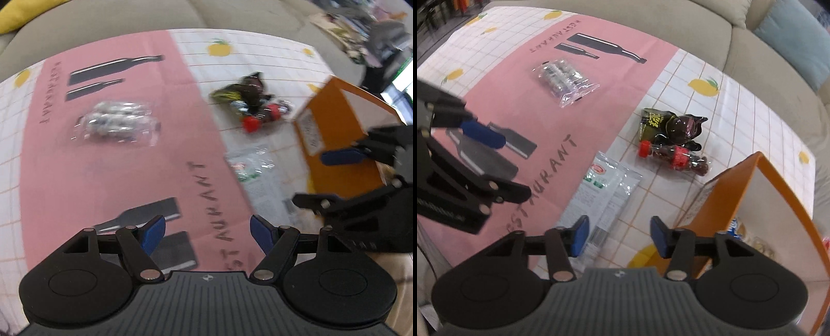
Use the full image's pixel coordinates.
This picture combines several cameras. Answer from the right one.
[request] Distance, the orange box at (721, 204) to the spot at pixel (699, 64)? Use centimetres. Digits only.
[reply] 35.3
[request] Is the beige sofa at (701, 34) further away from the camera than the orange box at (721, 204)? True or false?
[reply] true
[request] How far from the camera would you say the dark candy bag at (671, 126) is? Use centimetres. Digits only.
[reply] 24.8
[request] Between the spot at pixel (699, 64) and the red cap at (675, 156), which is nearer the lens?
[reply] red cap at (675, 156)
[request] whats closer to the camera the white sachets at (603, 191) or the spot at pixel (483, 59)
[reply] white sachets at (603, 191)
[request] camera to the spot at pixel (682, 164) longer than camera to the spot at pixel (649, 110)? True or false?
[reply] false
[request] I want to know how far the spot at pixel (589, 246) is from the camera. Use centimetres. Digits only.
[reply] 19.9
[request] I want to know how far the spot at pixel (525, 120) is from the camera. Use centimetres. Digits only.
[reply] 24.5
